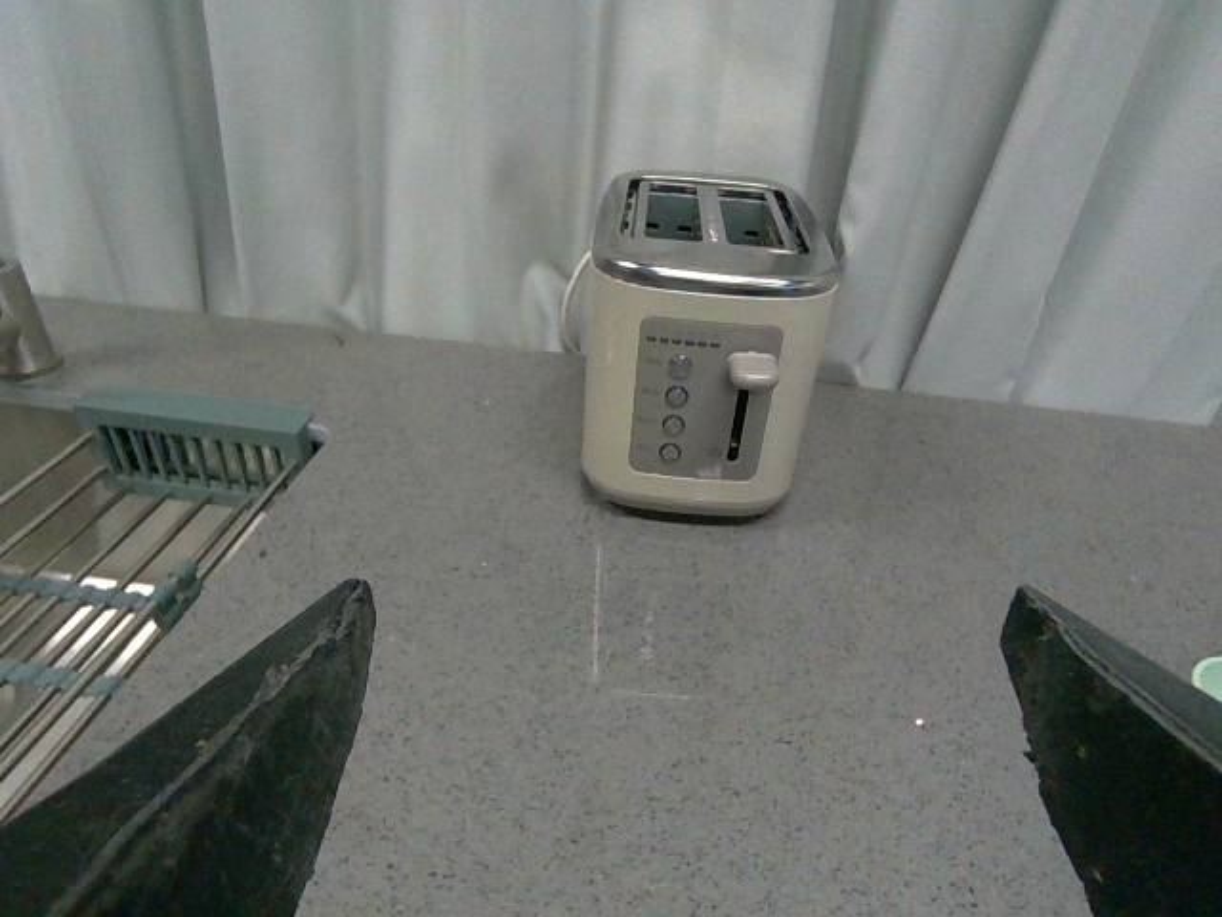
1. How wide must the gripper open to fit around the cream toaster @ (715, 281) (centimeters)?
14.4
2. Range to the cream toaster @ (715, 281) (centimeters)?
43.2
